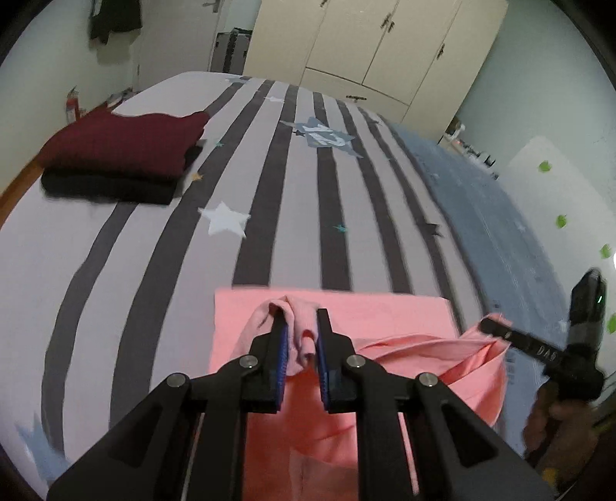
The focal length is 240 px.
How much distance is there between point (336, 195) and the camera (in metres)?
0.392

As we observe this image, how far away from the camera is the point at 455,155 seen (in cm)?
97.4

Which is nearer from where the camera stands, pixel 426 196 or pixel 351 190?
pixel 351 190

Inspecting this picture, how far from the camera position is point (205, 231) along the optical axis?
0.265m

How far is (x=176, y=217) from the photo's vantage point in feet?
0.863

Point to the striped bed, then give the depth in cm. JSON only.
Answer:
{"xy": [127, 247], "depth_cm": 21.6}

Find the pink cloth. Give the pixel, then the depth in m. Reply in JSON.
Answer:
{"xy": [346, 315], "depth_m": 0.249}

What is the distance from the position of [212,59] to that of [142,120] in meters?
1.458

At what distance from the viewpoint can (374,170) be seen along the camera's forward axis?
0.504 meters

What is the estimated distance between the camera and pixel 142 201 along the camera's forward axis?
26.0 cm

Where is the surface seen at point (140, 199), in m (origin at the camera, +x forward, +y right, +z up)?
(0.260, -0.221, 0.068)

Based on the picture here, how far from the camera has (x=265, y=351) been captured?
3.24 inches

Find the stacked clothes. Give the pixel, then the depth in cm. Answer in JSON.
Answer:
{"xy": [119, 161], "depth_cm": 22.4}

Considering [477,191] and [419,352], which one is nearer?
[419,352]

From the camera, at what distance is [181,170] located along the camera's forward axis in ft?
0.893

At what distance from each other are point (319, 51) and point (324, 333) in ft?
5.292

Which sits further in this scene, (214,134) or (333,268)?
(214,134)

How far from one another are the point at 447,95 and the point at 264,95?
4.788 feet

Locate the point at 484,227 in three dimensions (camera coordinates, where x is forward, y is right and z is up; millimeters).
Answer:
(560, 556, 70)

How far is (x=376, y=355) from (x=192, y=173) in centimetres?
34.4
